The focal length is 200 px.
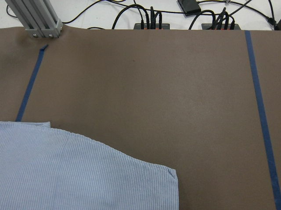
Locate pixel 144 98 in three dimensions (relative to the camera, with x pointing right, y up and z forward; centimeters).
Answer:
(0.6, 1.1, 34.6)

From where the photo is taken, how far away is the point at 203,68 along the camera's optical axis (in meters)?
0.365

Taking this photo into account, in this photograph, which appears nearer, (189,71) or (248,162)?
(248,162)

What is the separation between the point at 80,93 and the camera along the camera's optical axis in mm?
357

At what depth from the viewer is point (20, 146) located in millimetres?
318

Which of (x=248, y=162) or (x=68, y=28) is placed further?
(x=68, y=28)

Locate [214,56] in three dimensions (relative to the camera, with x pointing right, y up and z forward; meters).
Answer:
(0.137, 0.090, 0.376)

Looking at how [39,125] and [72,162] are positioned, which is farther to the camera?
[39,125]

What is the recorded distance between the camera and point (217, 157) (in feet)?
0.972

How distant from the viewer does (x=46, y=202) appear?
0.279 metres

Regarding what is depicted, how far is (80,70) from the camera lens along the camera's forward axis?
1.243ft

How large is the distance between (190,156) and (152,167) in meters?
0.059

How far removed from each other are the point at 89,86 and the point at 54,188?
0.172 meters

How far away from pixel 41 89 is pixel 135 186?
23.7 cm

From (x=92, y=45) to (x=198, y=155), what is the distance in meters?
0.284

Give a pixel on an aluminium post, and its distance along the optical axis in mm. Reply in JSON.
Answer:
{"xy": [39, 19], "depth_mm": 375}

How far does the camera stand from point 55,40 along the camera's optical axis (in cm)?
41.3

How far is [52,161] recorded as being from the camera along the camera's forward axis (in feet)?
0.997
